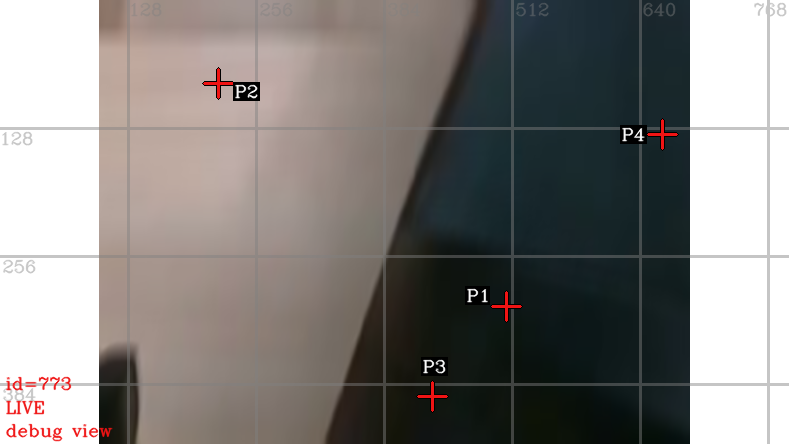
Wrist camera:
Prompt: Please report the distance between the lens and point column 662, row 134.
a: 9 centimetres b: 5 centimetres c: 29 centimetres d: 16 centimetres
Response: d

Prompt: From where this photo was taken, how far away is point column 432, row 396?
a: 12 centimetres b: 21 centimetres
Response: a

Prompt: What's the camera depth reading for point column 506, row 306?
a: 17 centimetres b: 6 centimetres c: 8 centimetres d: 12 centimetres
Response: d

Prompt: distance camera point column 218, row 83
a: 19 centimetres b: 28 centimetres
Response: a

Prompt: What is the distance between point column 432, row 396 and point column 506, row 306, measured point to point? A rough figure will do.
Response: 2 centimetres

